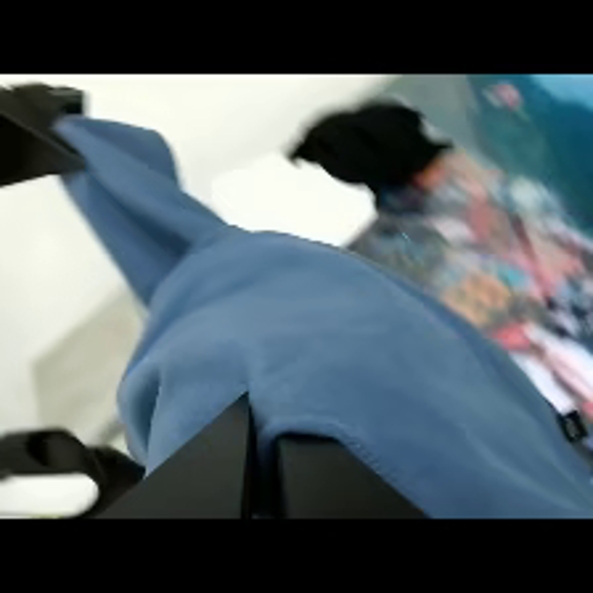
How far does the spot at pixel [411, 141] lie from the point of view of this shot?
0.866m.

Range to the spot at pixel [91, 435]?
0.915m.

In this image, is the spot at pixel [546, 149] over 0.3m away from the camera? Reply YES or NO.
YES.

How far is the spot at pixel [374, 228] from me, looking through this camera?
0.827m.

